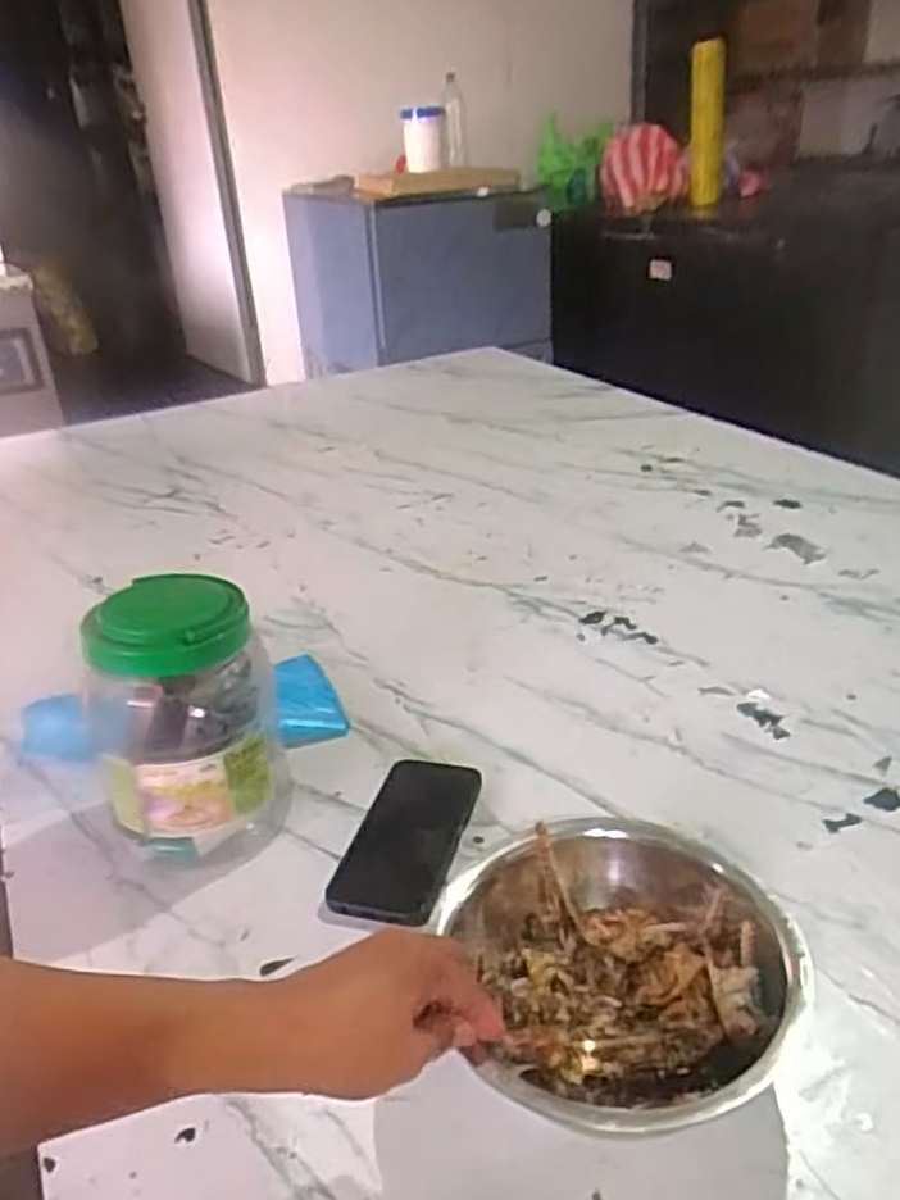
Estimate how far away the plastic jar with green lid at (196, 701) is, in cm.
71.2
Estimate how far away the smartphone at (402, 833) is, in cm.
72.4
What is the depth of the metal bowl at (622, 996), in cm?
54.9
